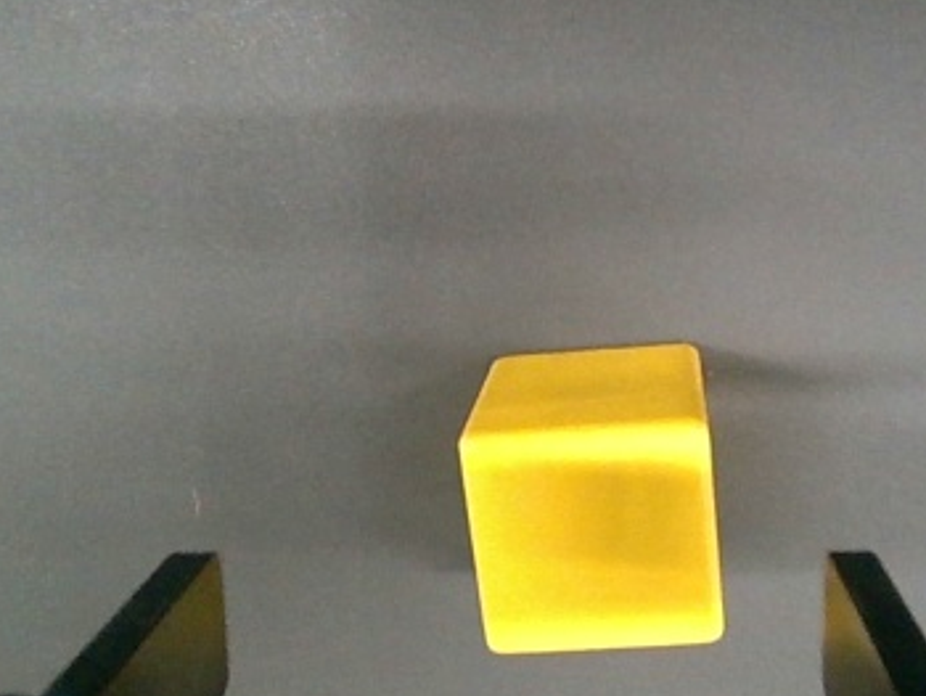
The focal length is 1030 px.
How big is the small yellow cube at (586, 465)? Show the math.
Actual span ≈ 6.5 cm
Endpoints: (577, 353), (601, 646)
Apparent span = √((601 - 577)² + (646 - 353)²) = 294 px
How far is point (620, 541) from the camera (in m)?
0.205
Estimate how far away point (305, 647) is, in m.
0.270
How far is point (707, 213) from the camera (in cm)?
24.0
